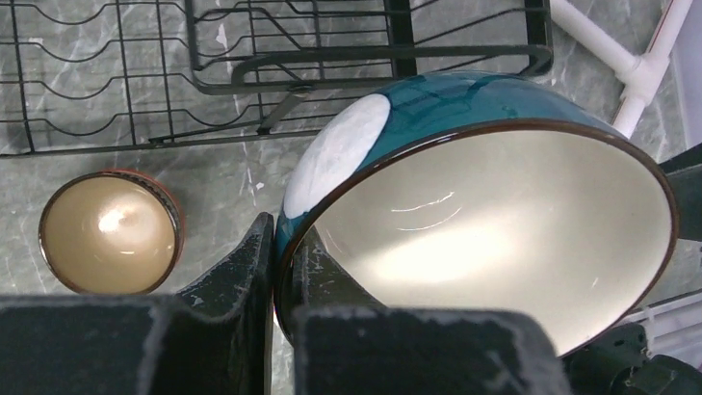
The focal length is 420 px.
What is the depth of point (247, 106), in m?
0.435
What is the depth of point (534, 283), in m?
0.149
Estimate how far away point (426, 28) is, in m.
0.491
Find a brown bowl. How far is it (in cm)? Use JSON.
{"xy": [111, 224], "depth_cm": 36.9}
